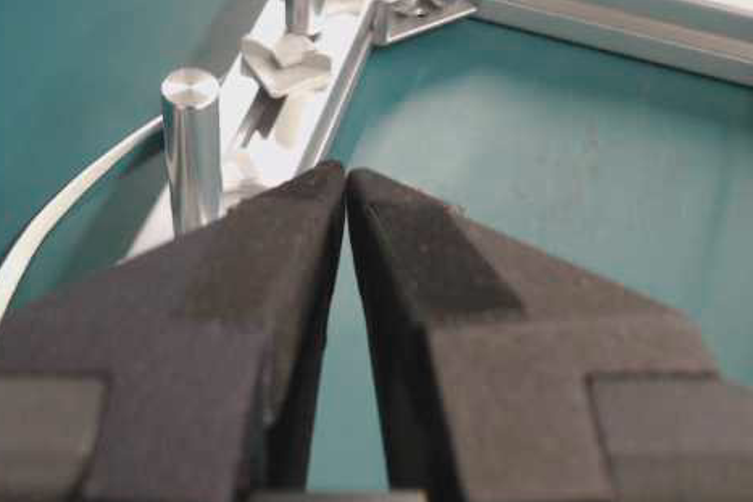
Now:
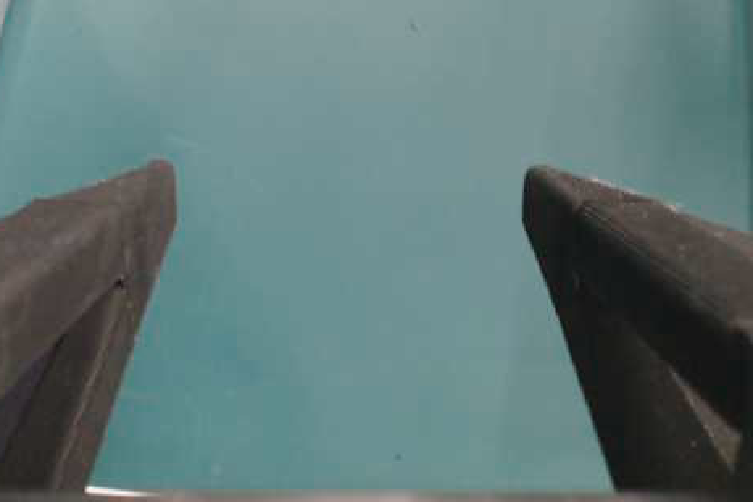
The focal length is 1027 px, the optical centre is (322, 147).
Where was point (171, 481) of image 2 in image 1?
out of view
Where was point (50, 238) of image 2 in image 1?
on the gripper
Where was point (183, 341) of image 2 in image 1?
out of view
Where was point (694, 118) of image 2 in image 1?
out of view
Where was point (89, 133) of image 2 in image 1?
out of view
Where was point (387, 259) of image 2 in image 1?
out of view
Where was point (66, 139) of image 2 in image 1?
out of view
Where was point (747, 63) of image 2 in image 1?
out of view
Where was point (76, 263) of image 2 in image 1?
on the gripper
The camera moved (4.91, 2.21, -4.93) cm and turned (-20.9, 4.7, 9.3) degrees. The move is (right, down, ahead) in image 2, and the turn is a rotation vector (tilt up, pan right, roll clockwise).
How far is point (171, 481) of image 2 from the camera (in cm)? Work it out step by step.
In image 1: out of view, so can't triangulate
Depth ≈ 25.2 cm
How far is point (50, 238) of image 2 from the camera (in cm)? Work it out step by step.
In image 1: it moves with the camera, so can't triangulate
Depth ≈ 11.9 cm
